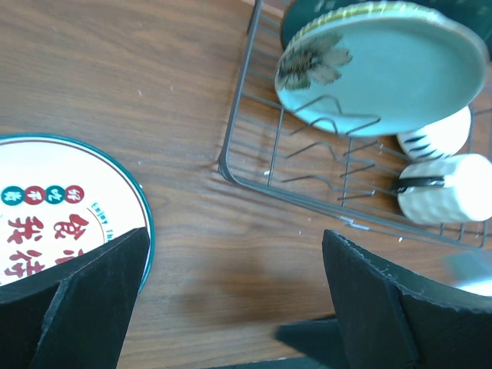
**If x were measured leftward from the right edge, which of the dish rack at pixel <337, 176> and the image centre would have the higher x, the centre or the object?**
the centre

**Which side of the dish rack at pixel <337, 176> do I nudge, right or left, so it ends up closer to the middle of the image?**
right

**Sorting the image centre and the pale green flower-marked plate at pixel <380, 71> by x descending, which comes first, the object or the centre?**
the object

